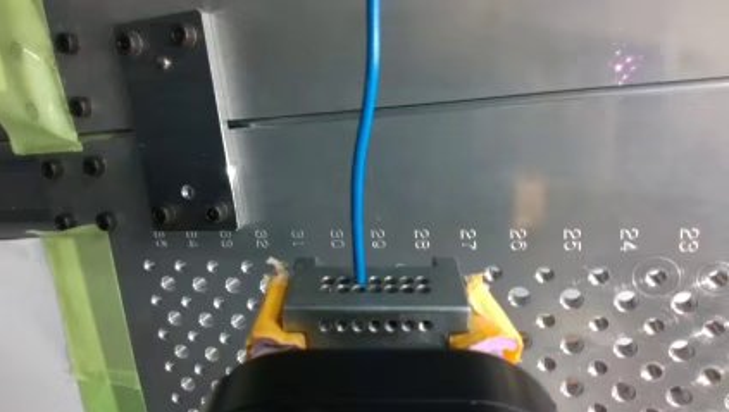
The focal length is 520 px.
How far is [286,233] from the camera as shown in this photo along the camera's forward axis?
245 millimetres

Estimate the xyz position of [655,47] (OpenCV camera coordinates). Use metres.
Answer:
(0.099, -0.054, 0.179)

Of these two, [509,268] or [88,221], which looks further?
[88,221]

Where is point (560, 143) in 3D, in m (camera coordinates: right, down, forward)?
(0.074, -0.023, 0.196)

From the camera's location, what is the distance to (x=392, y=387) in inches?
2.94

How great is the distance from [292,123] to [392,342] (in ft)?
0.480

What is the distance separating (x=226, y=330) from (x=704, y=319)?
21.5 cm

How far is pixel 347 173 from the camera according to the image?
228mm

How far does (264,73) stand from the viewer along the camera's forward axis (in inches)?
9.02

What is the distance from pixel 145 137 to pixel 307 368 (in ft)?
0.686

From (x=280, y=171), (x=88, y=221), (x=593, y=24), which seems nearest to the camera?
(x=593, y=24)

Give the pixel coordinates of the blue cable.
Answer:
(369, 130)

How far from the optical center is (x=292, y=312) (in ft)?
0.351

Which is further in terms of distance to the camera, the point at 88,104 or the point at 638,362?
the point at 88,104

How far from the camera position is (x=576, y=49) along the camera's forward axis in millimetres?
187

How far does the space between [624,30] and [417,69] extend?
7.4 centimetres

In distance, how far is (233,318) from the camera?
10.54 inches

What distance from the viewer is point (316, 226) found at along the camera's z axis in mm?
239
